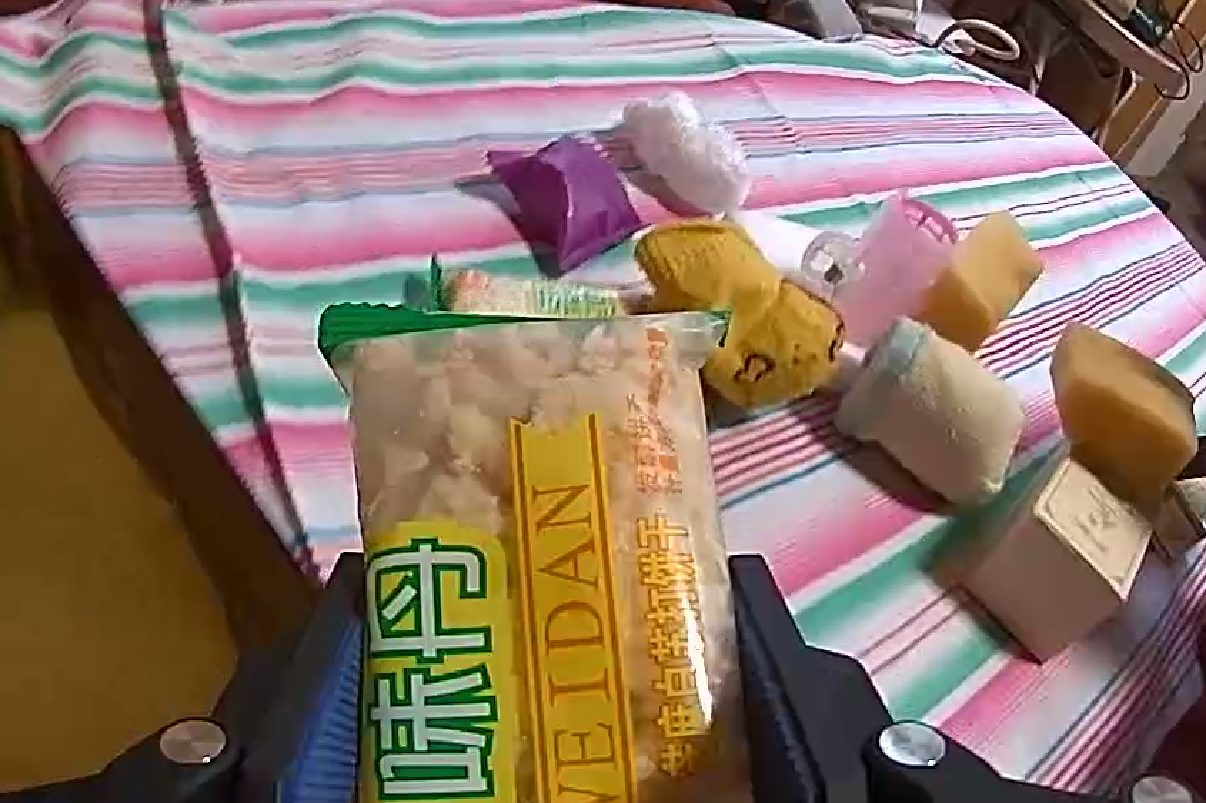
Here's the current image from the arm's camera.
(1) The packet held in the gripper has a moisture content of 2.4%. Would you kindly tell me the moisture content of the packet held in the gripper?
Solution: It is 2.4%.
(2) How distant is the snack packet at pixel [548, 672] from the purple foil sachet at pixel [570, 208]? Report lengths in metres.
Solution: 0.274 m
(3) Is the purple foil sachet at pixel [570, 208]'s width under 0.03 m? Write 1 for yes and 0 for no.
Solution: 0
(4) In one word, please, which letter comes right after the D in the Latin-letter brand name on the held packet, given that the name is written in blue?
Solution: Orange
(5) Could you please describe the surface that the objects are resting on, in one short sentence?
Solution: They are resting on a table covered with a striped cloth in pink, green and white.
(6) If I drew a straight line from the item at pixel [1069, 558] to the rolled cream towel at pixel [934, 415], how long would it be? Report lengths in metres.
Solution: 0.076 m
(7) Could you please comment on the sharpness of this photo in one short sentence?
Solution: The photo is somewhat soft, with fine details looking smeared.
